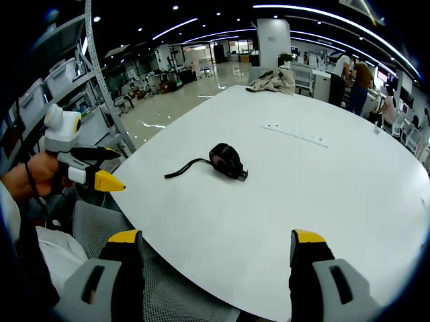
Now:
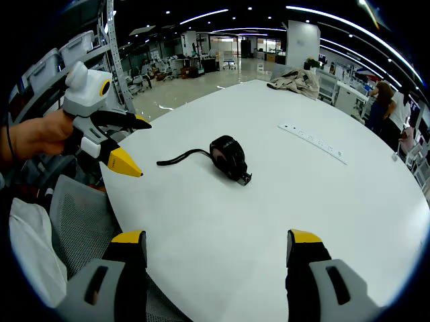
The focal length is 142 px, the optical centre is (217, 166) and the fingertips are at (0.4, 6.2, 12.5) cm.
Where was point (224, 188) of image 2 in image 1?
[226, 187]
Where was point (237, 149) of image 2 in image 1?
[233, 152]
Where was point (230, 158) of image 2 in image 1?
[228, 161]
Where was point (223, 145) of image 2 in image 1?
[221, 152]
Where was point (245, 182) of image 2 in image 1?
[244, 178]
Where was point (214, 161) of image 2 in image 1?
[215, 166]
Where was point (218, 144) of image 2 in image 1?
[216, 151]
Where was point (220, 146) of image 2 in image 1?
[219, 152]
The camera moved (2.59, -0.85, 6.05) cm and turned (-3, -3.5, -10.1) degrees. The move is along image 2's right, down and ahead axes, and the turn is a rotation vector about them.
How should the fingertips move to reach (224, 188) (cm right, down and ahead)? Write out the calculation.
Match in image 1: (226, 187)
Lens distortion: small
With the camera's turn undone = (226, 187) rotated by (3, 3.5, 10.1) degrees = (231, 182)
Shift in x = 231 − 224 = 7 px, too small to triangulate
Depth ≈ 32.0 cm
Right of the camera = (x − centre x) × depth / focal length = (224 − 217) × 32.0 / 142 = 1.6 cm
Down from the camera = (y − centre y) × depth / focal length = (188 − 166) × 32.0 / 142 = 5.0 cm
From the fingertips = (right, down, depth) − fingertips = (1.6, 5.0, 32.0) − (0.4, 6.2, 12.5) = (1.2, -1.2, 19.5) cm
Between the fingers? no
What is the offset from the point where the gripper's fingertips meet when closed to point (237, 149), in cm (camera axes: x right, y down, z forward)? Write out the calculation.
Match in image 1: (233, 152)
Lens distortion: small
With the camera's turn undone = (233, 152) rotated by (3, 3.5, 10.1) degrees = (245, 148)
Shift in x = 245 − 237 = 8 px, too small to triangulate
Depth ≈ 29.5 cm
Right of the camera = (x − centre x) × depth / focal length = (237 − 217) × 29.5 / 142 = 4.2 cm
Down from the camera = (y − centre y) × depth / focal length = (149 − 166) × 29.5 / 142 = -3.5 cm
From the fingertips = (right, down, depth) − fingertips = (4.2, -3.5, 29.5) − (0.4, 6.2, 12.5) = (3.8, -9.7, 17.0) cm
Between the fingers? no
